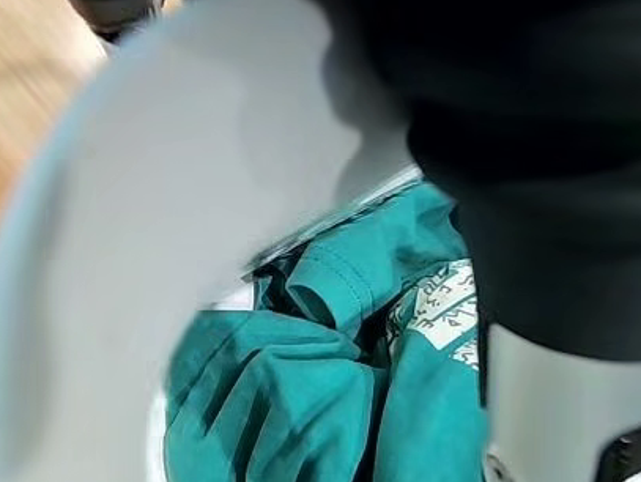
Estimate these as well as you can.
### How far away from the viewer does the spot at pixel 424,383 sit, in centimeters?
16.2

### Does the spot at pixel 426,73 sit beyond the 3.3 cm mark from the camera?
yes

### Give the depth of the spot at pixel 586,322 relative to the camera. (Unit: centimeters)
6.6

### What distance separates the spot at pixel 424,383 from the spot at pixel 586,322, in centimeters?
10.3

